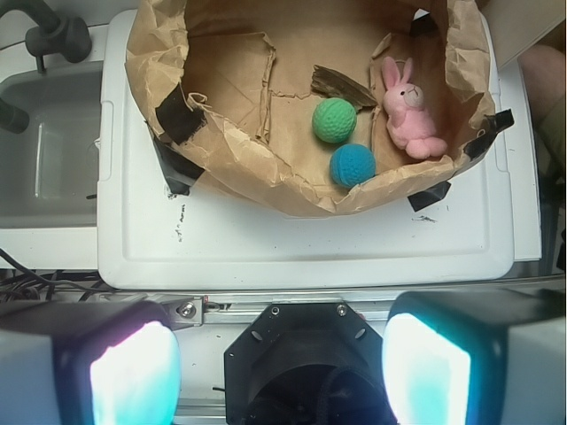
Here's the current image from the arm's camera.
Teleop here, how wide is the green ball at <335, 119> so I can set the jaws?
around 3.9 centimetres
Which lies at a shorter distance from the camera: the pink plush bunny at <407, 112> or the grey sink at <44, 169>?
the pink plush bunny
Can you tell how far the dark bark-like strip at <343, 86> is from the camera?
around 27.4 centimetres
